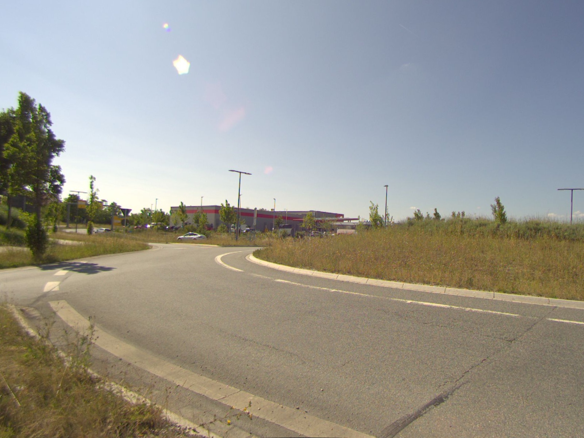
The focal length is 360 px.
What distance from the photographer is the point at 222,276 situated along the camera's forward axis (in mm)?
9749

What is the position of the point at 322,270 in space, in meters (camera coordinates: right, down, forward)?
(0.89, 1.45, 10.55)

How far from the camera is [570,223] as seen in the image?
45.6 feet

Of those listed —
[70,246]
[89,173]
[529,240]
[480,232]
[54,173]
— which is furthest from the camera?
[89,173]

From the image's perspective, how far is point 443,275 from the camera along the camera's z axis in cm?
921

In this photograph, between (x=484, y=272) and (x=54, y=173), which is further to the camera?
(x=54, y=173)

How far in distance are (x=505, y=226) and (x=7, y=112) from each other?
97.3 feet

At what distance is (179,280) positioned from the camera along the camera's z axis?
8.84 meters

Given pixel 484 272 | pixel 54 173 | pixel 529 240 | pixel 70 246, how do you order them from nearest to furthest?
pixel 484 272 → pixel 529 240 → pixel 54 173 → pixel 70 246

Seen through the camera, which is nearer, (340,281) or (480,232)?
(340,281)

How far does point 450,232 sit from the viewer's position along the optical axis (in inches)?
575

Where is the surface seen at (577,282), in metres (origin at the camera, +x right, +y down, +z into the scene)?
(6.17, 1.31, 7.50)

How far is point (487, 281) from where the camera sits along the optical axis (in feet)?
30.5

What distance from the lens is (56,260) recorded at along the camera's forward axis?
13292 millimetres

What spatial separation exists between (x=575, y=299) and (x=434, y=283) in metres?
2.69

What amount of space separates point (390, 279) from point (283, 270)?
11.4ft

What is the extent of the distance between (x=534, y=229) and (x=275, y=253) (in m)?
10.2

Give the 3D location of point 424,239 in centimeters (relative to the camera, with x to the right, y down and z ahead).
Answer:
(482, 73, 1284)

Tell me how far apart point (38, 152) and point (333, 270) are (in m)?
11.9

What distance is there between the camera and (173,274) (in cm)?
980

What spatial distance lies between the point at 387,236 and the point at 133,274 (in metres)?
9.59

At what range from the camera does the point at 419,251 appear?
41.4ft

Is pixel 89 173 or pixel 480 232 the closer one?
pixel 480 232
